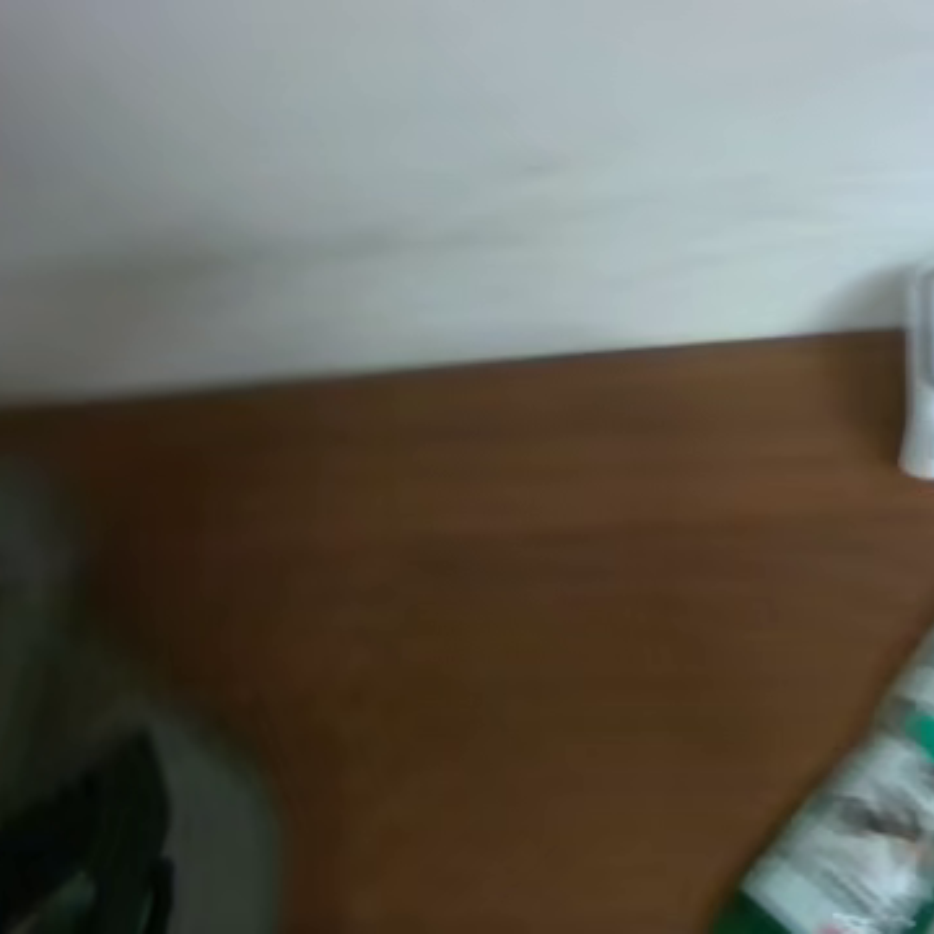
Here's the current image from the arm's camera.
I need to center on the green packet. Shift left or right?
Right
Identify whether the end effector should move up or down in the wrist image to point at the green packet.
Down
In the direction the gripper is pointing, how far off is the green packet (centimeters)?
22 cm
